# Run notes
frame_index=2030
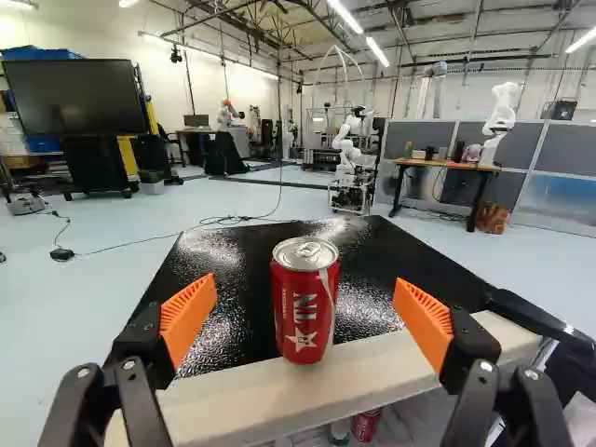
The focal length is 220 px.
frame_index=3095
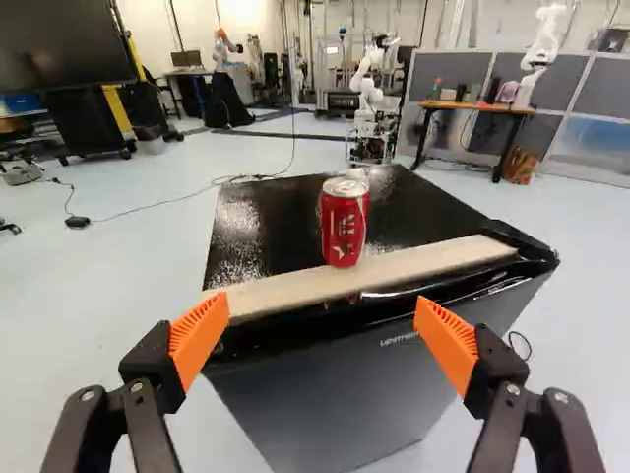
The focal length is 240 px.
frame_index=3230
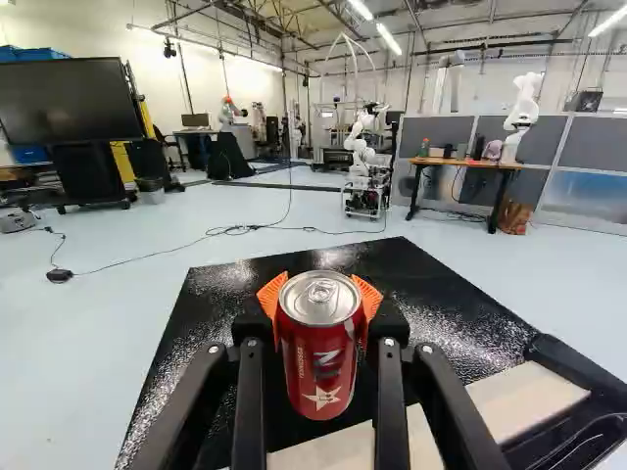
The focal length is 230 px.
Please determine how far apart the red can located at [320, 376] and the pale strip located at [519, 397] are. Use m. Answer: 0.21
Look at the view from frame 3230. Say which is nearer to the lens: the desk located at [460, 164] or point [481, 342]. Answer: point [481, 342]
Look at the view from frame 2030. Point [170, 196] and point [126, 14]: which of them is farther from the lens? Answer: point [126, 14]
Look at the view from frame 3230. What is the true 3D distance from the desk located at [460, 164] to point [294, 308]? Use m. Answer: 3.04
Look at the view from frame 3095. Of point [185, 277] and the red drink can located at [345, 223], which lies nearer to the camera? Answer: red drink can located at [345, 223]
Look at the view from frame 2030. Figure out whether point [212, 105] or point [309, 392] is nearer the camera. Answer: point [309, 392]
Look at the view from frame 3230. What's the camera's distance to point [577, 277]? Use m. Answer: 1.82
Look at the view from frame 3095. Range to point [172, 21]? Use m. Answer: 4.99
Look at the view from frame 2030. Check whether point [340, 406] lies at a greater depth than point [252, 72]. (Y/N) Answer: N
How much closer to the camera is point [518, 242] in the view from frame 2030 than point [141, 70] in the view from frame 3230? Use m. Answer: 2.49
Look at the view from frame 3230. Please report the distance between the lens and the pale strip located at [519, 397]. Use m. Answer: 0.22
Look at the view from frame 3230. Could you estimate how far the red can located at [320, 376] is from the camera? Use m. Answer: 0.15
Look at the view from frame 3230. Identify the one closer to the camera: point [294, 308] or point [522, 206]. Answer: point [294, 308]
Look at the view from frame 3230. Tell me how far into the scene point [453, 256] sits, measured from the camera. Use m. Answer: 2.15
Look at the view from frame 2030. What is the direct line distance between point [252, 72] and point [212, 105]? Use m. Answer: 1.93
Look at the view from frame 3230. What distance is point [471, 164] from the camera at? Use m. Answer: 2.54
